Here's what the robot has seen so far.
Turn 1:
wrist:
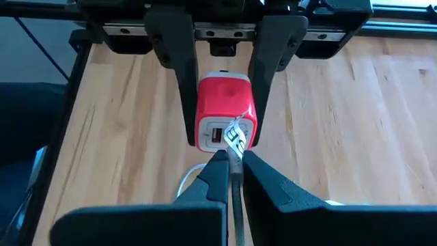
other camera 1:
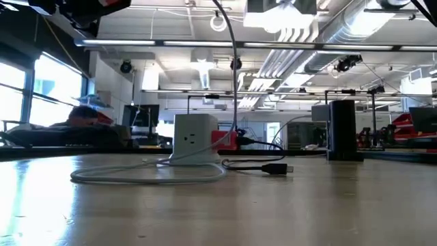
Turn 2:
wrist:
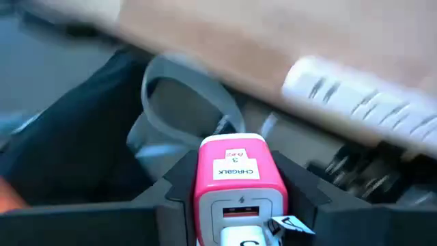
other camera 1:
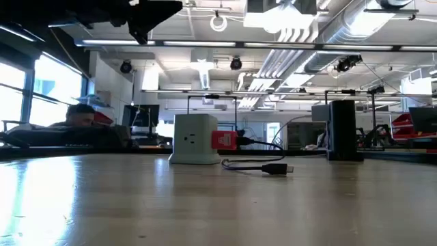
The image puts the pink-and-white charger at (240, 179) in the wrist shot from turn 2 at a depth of seven centimetres.
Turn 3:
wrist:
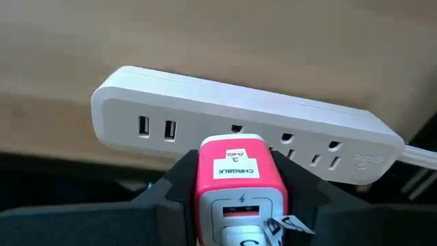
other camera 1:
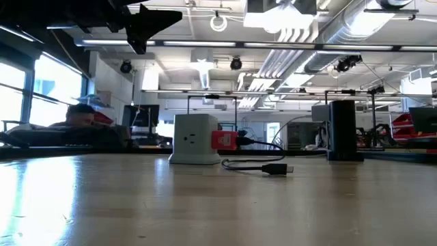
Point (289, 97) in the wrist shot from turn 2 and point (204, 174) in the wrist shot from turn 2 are nineteen centimetres apart.
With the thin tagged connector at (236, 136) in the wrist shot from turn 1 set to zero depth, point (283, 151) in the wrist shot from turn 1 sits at twenty-four centimetres.
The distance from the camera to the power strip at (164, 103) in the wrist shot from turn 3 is eleven centimetres.
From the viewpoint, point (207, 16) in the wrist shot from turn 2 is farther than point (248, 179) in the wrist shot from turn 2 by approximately seventeen centimetres.
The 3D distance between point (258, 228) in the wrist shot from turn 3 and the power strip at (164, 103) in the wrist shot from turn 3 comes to seven centimetres.
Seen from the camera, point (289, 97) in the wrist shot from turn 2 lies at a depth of twenty-four centimetres.
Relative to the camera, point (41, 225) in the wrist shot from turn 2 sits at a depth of four centimetres.
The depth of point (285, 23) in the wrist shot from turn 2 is twenty-three centimetres.
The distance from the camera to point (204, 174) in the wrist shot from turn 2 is eight centimetres.
